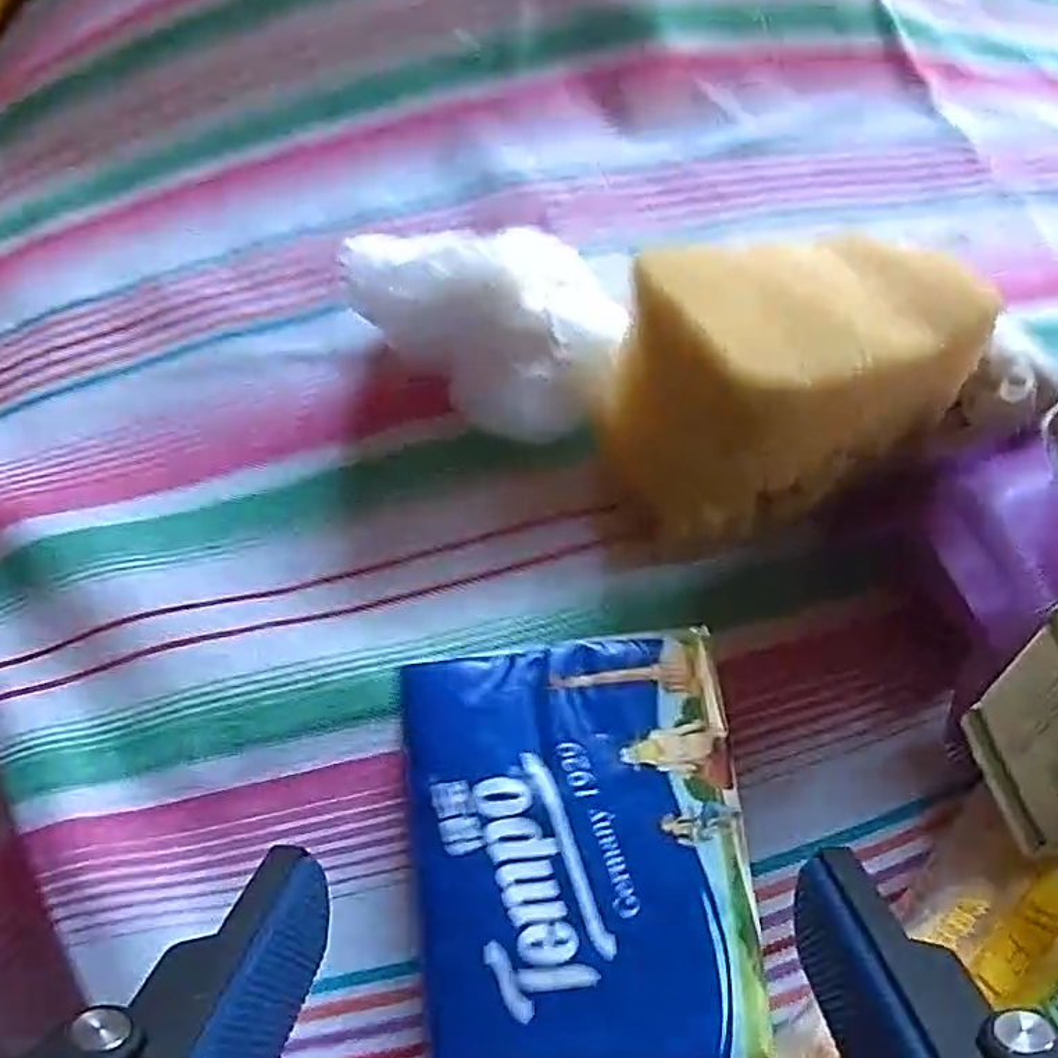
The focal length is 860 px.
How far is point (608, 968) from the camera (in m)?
0.122
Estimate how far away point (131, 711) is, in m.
0.157
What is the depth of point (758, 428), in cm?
12.7
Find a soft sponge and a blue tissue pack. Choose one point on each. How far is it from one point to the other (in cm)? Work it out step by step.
Soft sponge: at (774, 371), depth ≈ 12.1 cm
Blue tissue pack: at (574, 803), depth ≈ 13.3 cm
Offset in the image plane ≈ 7.2 cm
Depth offset = 13.3 - 12.1 = 1.2 cm
Straight-line distance = √(offset in the image plane² + depth offset²) = √(7.2² + 1.2²) = 7.3 cm
